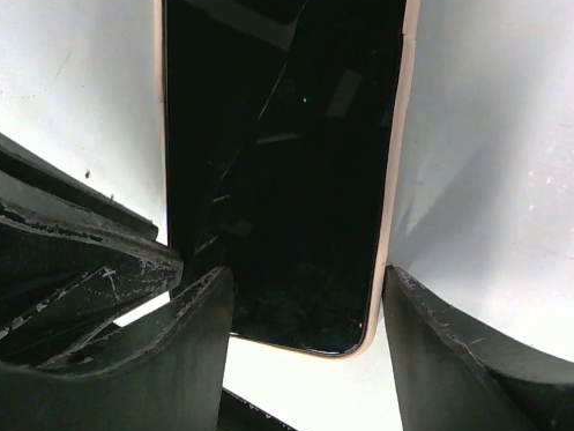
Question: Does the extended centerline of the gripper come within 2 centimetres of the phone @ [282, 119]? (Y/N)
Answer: N

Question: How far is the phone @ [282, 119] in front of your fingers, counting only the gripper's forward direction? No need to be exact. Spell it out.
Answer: Three centimetres

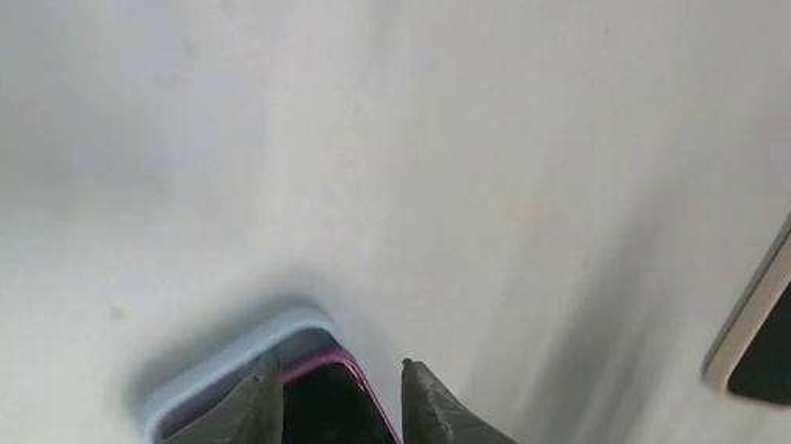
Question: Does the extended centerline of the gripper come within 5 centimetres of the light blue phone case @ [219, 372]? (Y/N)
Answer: N

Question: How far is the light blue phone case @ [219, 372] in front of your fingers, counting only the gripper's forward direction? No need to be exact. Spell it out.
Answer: Three centimetres

